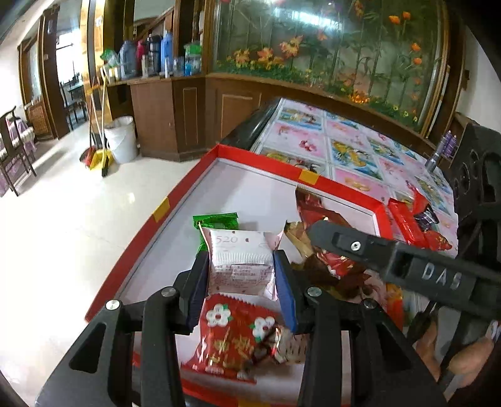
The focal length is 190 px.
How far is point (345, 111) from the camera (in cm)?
107.9
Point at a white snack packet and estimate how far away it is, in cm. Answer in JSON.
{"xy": [240, 263], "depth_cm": 10.0}
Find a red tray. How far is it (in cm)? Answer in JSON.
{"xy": [163, 207], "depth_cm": 17.5}
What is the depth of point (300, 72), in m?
1.070
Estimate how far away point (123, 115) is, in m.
1.539
